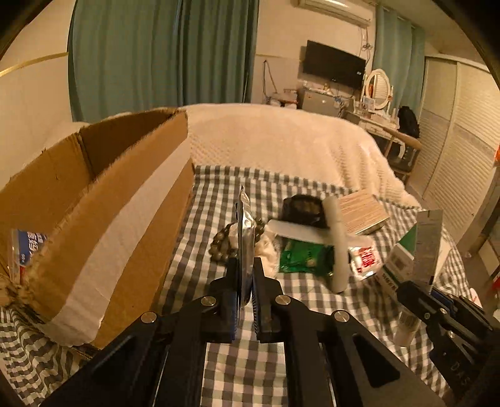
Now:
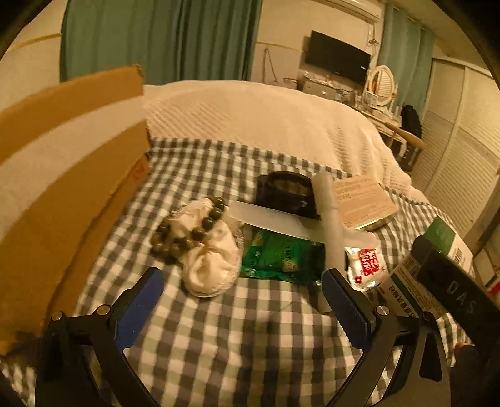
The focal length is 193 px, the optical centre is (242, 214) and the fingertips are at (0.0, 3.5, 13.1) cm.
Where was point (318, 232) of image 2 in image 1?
[329, 238]
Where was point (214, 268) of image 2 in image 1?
[265, 266]
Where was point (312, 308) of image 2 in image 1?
[328, 290]
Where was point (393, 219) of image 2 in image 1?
[386, 223]
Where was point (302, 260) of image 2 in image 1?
[319, 258]
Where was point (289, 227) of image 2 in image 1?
[309, 235]
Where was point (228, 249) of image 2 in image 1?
[271, 253]
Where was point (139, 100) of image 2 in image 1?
[187, 140]
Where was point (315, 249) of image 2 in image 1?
[327, 250]
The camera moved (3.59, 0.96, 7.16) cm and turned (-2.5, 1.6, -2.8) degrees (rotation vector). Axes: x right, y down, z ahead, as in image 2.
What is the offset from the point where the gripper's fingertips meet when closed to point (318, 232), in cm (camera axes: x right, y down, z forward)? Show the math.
Same point in image 1: (329, 238)
Lens distortion: small
With the camera's turn undone = (329, 238) rotated by (2.5, -1.6, 2.8) degrees = (321, 233)
Shift in x = 321 - 318 = 3 px, too small to triangulate
Depth by eye: about 16.6 cm
Right of the camera: about 6.9 cm
Down from the camera: about 1.6 cm
Offset = (right, down, depth) - fingertips = (6.9, 1.6, 16.6) - (0.0, 3.5, 13.1) = (6.9, -1.9, 3.5) cm
Between the fingers? no
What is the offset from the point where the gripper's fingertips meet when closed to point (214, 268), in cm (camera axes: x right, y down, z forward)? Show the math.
Same point in image 1: (265, 266)
Lens distortion: small
With the camera's turn undone = (265, 266) rotated by (2.5, -1.6, 2.8) degrees = (257, 258)
Shift in x = 257 - 214 = 43 px
Pixels from centre = 257 - 242 = 15 px
Depth = (focal length * move right - pixels from centre * move ahead) / shift = (193 * 3.59 - 15 * 7.16) / 43 = (692.87 - 107.4) / 43 = 585.47 / 43 = 13.6 cm
Right of the camera = (x - centre x) * depth / focal length = (214 - 242) * 13.6 / 193 = -2.0 cm
Down from the camera = (y - centre y) * depth / focal length = (268 - 214) * 13.6 / 193 = 3.8 cm
Offset = (right, down, depth) - fingertips = (-2.0, 3.8, 13.6) - (0.0, 3.5, 13.1) = (-2.0, 0.3, 0.5) cm
Between the fingers? maybe
